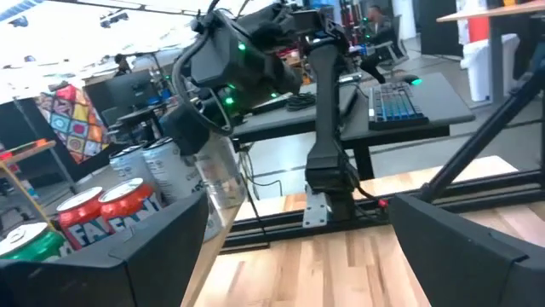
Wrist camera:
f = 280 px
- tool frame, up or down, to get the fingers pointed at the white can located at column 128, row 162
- down
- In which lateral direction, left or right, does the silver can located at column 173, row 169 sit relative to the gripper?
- left
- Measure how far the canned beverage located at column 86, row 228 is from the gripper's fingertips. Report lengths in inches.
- 13.6 inches
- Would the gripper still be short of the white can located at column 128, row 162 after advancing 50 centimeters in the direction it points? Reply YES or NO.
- NO
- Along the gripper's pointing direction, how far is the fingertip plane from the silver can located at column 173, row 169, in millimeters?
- 233 millimeters
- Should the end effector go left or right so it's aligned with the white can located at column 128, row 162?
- left
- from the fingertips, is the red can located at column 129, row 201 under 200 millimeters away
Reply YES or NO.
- NO
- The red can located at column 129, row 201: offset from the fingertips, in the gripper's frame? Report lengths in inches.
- left by 7.1 inches / down by 4.1 inches / forward by 7.4 inches
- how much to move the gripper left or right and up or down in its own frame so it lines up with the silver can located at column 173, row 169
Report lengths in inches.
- left by 5.6 inches / down by 3.3 inches
